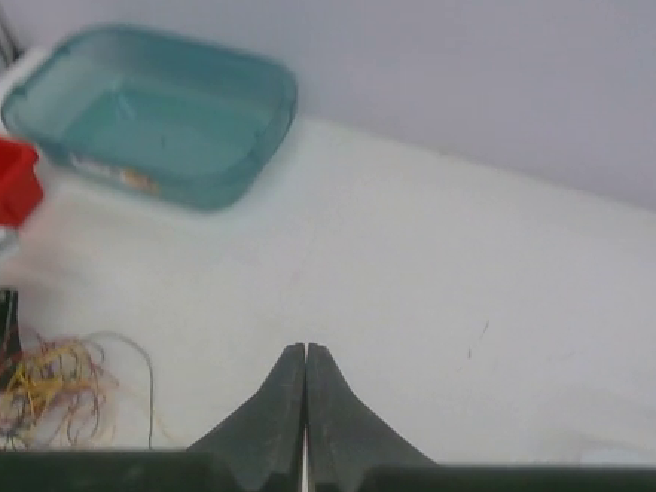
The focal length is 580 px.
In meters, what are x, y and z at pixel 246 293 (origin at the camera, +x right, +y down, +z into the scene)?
(-0.097, 0.055, 0.678)

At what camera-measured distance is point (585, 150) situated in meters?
0.73

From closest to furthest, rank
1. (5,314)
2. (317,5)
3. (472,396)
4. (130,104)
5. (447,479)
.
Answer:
1. (447,479)
2. (5,314)
3. (472,396)
4. (317,5)
5. (130,104)

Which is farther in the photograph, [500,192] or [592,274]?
[500,192]

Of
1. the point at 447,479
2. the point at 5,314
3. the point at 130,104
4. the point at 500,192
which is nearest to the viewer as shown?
the point at 447,479

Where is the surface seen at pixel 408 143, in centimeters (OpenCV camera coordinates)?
(11.2, -14.4, 83.0)

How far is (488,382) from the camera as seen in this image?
2.018ft

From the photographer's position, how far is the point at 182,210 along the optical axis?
2.463ft

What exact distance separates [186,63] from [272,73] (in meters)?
0.14

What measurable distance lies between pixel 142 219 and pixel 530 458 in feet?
1.75

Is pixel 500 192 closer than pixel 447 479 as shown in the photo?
No

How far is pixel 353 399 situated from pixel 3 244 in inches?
21.17

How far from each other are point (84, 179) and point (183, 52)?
0.23 m

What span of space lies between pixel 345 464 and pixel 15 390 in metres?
0.62

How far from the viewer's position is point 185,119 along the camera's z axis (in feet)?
2.81

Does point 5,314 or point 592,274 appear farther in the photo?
point 592,274

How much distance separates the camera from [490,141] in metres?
0.78

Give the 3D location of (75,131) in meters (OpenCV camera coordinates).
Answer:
(-0.372, -0.169, 0.848)

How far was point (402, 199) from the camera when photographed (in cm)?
76.8

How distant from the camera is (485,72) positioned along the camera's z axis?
2.306 feet

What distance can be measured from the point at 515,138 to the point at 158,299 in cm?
48.8

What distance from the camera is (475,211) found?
75.7 centimetres

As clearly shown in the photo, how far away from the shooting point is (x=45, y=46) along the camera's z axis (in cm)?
96.3
